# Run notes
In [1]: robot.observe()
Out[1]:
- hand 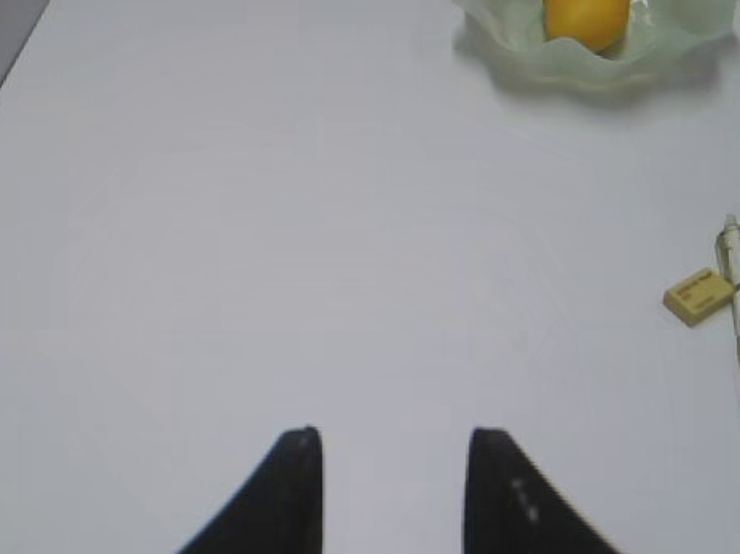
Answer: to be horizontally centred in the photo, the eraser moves left.
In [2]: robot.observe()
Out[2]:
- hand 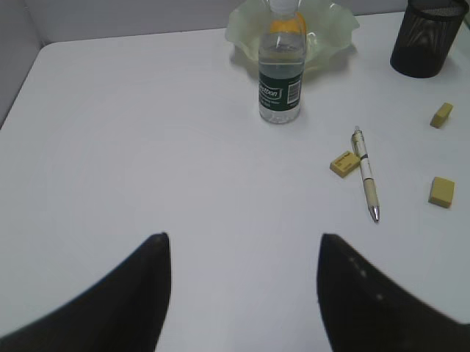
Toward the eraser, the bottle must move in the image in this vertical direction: down.
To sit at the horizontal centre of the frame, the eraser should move left.
